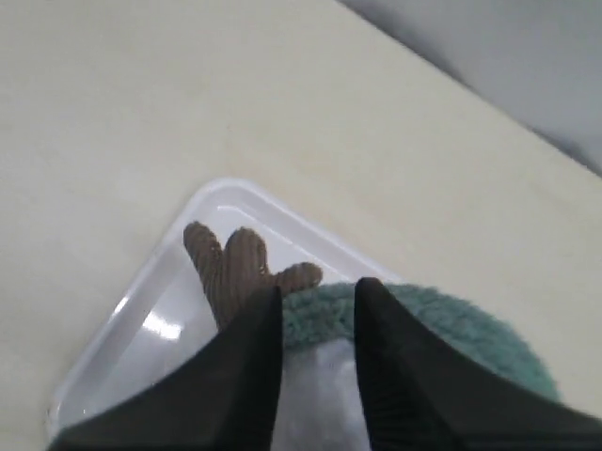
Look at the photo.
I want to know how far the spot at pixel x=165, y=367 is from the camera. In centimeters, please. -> It's roughly 29.3 centimeters from the lens.
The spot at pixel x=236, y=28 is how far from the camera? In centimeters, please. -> About 36.3 centimeters from the camera.
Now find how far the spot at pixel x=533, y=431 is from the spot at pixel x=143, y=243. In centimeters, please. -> Roughly 28.7 centimeters.
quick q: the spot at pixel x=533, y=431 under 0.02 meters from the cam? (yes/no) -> no
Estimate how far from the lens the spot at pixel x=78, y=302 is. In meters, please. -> The depth is 0.291 meters.
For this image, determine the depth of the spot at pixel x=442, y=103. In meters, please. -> Its depth is about 0.397 meters.
